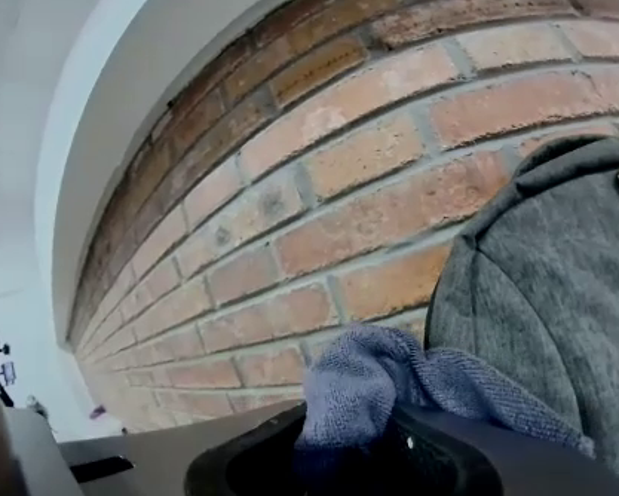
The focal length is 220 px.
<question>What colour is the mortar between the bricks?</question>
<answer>Grey</answer>
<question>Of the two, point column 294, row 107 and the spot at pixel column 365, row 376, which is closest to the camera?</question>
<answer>The spot at pixel column 365, row 376.</answer>
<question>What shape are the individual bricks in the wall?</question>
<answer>The bricks are rectangular, though the camera lens makes their rows look curved.</answer>
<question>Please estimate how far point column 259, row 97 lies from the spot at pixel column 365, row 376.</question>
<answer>29.5 centimetres.</answer>
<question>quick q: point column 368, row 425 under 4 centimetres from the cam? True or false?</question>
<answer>False.</answer>
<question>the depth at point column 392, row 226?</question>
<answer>18.3 centimetres.</answer>
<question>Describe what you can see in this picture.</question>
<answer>A bunched blue-violet cloth is at your gripper in front of a brick wall, with a grey fabric item that looks like a bag on the right.</answer>
